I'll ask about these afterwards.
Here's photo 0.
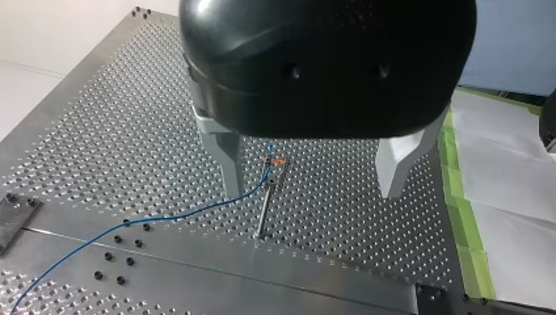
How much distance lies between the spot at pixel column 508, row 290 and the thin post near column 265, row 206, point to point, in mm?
Around 416 mm, point to point.
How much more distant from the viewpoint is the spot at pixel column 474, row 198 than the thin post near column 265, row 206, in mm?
The spot at pixel column 474, row 198 is farther by 205 mm.
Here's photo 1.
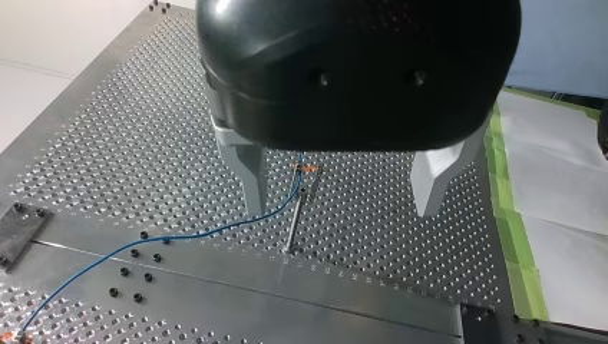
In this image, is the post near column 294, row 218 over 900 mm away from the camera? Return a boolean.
False
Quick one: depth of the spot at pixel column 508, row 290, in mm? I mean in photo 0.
640 mm, roughly.
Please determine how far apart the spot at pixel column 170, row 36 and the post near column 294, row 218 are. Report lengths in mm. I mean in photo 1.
They're about 610 mm apart.
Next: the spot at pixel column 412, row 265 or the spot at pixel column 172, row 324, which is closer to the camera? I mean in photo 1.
Going with the spot at pixel column 172, row 324.
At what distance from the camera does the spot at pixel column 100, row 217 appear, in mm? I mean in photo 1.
Looks like 608 mm.
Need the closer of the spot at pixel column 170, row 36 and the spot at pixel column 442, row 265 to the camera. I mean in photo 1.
The spot at pixel column 442, row 265, I think.
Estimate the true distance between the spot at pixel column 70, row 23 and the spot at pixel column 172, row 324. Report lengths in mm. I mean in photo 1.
Best guess: 1597 mm.
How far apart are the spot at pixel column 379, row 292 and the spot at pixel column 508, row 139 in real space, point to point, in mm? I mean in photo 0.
Around 589 mm.
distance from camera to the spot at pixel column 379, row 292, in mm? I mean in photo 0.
About 594 mm.
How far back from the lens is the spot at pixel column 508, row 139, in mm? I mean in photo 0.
Close to 952 mm.
